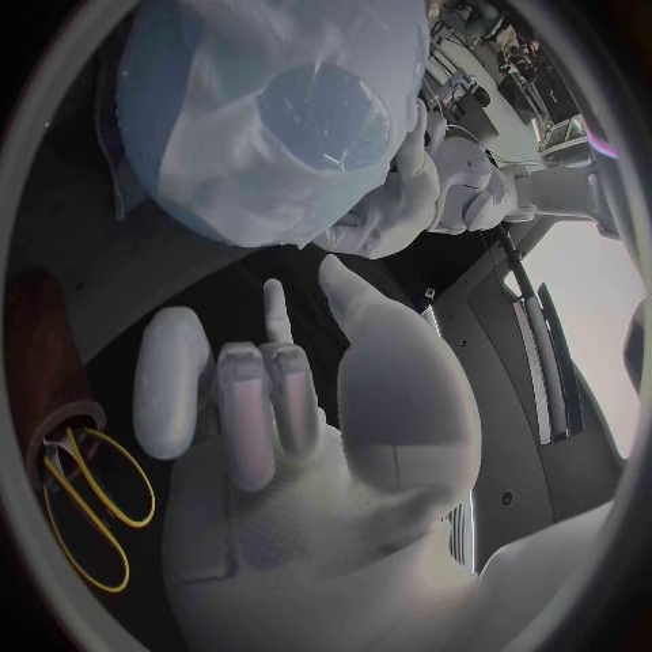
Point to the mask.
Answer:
(250, 151)

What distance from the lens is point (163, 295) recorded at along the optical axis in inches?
8.36

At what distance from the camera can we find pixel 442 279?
2247 millimetres

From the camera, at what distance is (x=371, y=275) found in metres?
1.666
